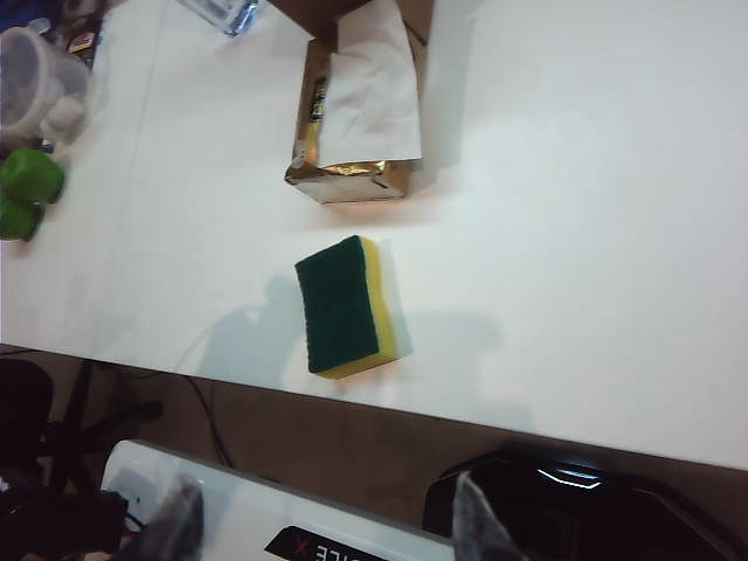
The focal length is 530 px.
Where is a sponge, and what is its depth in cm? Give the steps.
Pixel: (351, 306)
Endpoints: (341, 241), (358, 372)
Size in the image = sqrt((358 - 341)**2 + (372 - 241)**2) = 132 px
True size ~ 11.0 cm
Distance = focal length * true size / size in the image = 530 * 11.0 / 132 = 44.2 cm
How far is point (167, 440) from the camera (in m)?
1.757
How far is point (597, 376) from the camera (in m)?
0.339
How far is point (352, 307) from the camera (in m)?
0.428
